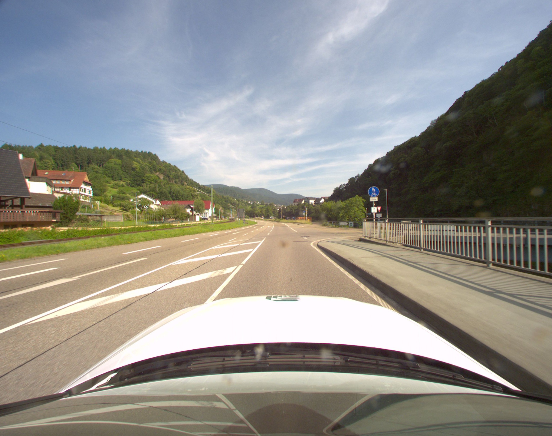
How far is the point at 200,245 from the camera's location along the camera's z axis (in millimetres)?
12656

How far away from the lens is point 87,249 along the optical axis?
10.8 meters

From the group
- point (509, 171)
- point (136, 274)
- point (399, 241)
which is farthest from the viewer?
point (509, 171)

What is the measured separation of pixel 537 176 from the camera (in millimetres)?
61837

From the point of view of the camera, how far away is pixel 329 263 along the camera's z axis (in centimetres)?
695

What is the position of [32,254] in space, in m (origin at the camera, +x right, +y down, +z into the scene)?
(-10.29, 1.56, 8.58)

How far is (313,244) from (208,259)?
19.3 feet

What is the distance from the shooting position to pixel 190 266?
686 centimetres

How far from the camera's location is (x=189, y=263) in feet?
24.5

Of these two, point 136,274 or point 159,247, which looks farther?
point 159,247

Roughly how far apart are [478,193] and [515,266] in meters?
95.6

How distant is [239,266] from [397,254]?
5339 mm

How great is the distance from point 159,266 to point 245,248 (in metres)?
4.48

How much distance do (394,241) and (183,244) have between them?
12.2 meters

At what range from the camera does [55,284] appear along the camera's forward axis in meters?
5.05

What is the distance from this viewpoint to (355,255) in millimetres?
7114

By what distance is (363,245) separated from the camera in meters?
9.88

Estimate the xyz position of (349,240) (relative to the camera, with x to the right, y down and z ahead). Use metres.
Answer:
(4.28, 1.47, 12.77)

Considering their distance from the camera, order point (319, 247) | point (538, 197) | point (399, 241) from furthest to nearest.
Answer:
point (538, 197) → point (319, 247) → point (399, 241)

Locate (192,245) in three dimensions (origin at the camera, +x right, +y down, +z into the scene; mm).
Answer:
(-5393, 1769, 12701)

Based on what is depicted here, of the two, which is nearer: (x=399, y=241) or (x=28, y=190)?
(x=399, y=241)

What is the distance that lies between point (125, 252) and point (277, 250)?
7582mm
